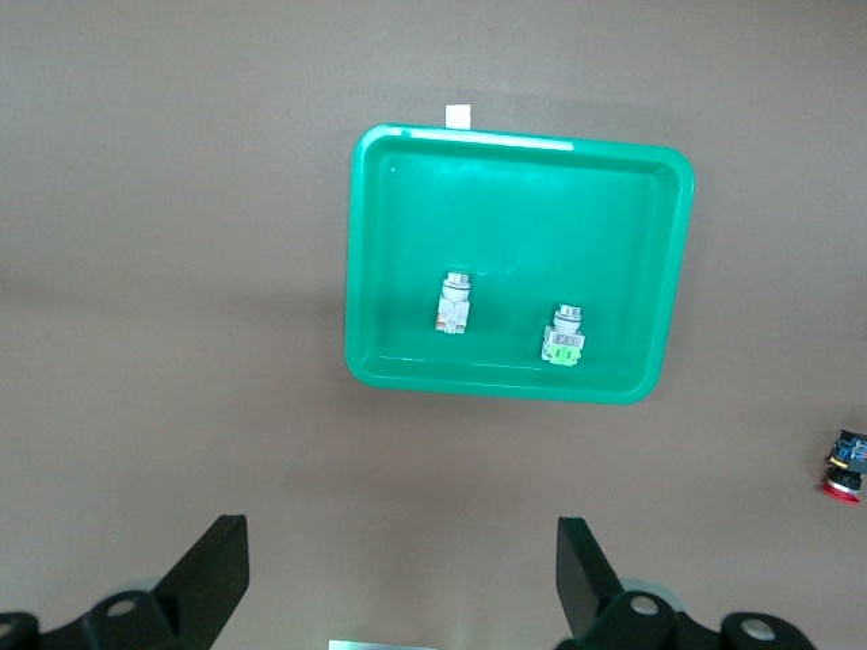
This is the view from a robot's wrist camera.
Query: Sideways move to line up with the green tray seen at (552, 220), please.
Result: Right 127mm
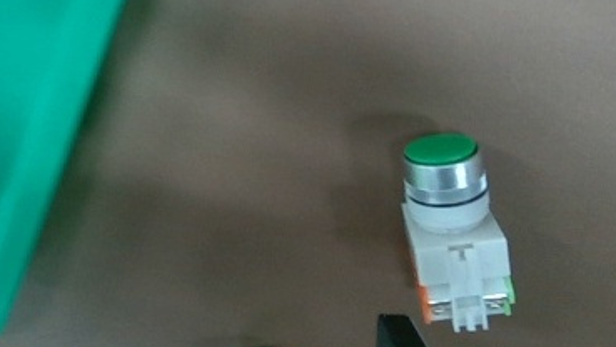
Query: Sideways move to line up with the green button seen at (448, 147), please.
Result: Right 87mm
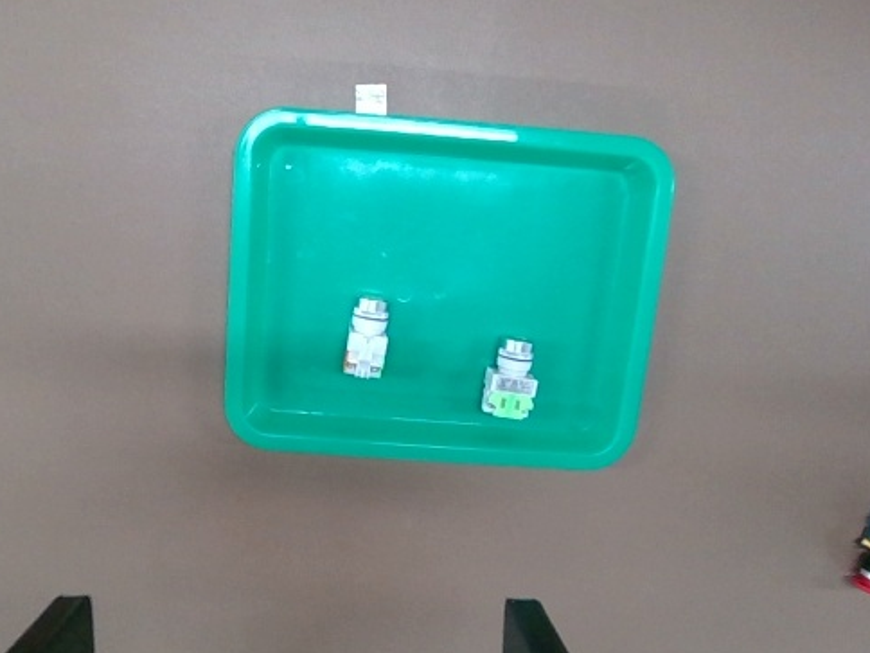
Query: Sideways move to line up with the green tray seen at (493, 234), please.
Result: Right 128mm
